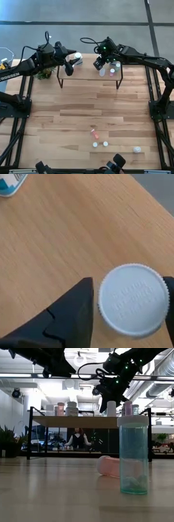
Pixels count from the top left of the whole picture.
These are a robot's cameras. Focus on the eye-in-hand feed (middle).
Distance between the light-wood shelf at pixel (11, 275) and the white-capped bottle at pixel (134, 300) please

9.7 centimeters

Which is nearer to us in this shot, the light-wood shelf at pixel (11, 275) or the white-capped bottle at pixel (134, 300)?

the white-capped bottle

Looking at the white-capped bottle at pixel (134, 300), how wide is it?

2.4 centimeters

